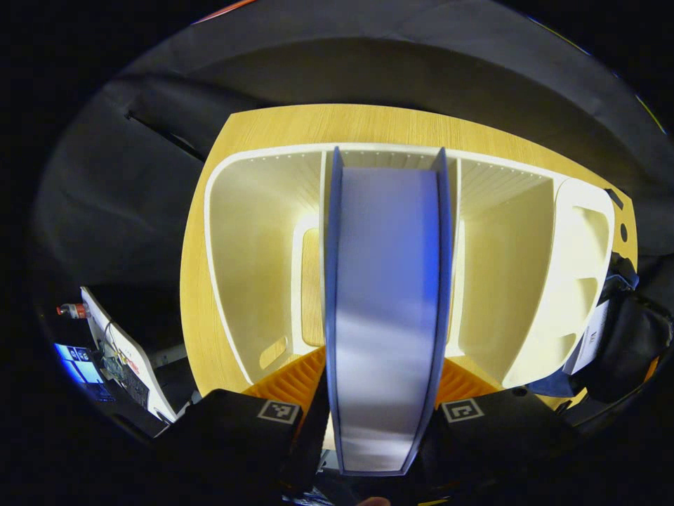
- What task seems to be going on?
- Placing a book-like object into an organizer
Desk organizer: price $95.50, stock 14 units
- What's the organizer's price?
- $95.50
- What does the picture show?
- A gripper with orange fingers holds a blue-edged, book-like object over a cream-coloured plastic organizer on a wooden table, seen through a fisheye lens.
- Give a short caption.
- A gripper holds a blue-edged object above a pale desktop organizer.
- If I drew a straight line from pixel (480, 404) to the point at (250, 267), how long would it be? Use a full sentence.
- The distance from pixel (480, 404) to the point at (250, 267) is 18.9 centimetres.
